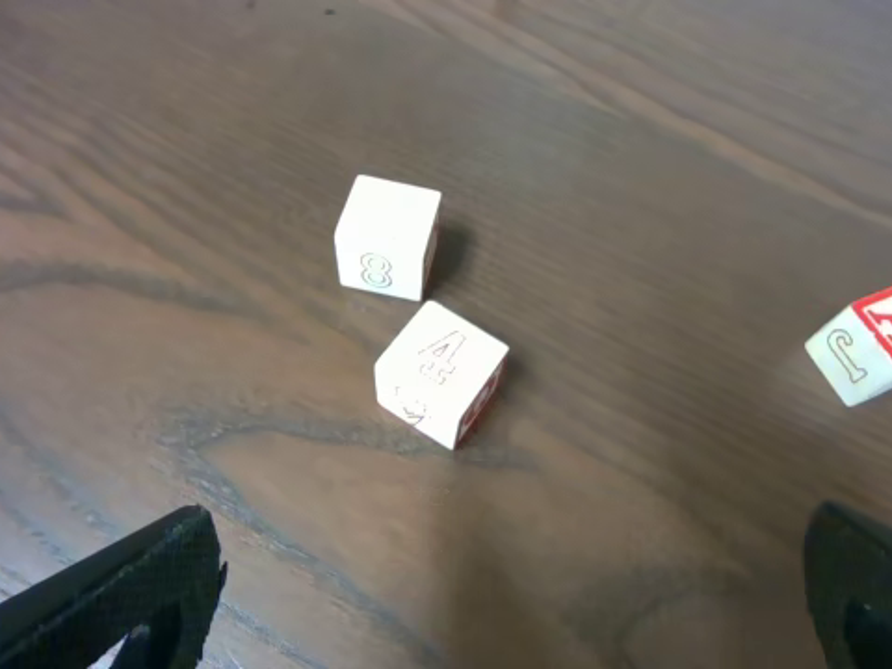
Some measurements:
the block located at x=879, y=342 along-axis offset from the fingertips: 117 millimeters
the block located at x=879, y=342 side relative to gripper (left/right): right
